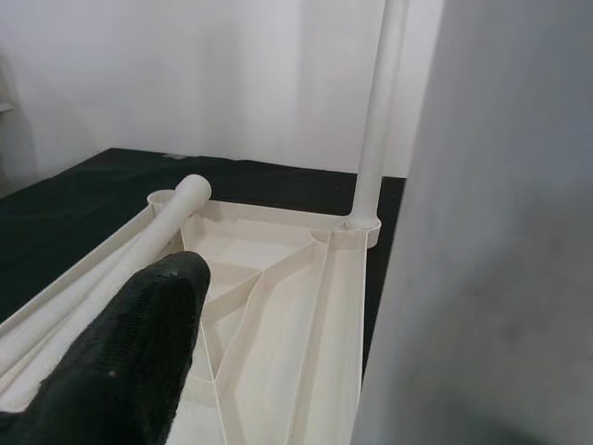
I want to know how far the point at x=278, y=322 is from the camera.
In camera coordinates, the point at x=278, y=322 has a depth of 35.4 cm.
Next, the distance between the point at x=278, y=322 and the point at x=325, y=378.
The point at x=278, y=322 and the point at x=325, y=378 are 7.7 cm apart.
depth from camera for the point at x=48, y=118
The z-distance from the camera to the point at x=48, y=118 is 88.6 cm.
Depth to the point at x=325, y=378, please.
From the lens, the point at x=325, y=378 is about 29.6 cm away.
How far is the point at x=296, y=279 from where the picture was taken?
The camera is separated from the point at x=296, y=279 by 40.8 cm.
Estimate depth: the point at x=154, y=330.
In this image, the depth of the point at x=154, y=330 is roughly 7.2 cm.
Range to the point at x=325, y=316?
The point at x=325, y=316 appears at a camera distance of 36.3 cm.
Along the viewing direction, how far away is the point at x=304, y=105?
From where the picture was taken, the point at x=304, y=105 is about 80.9 cm away.
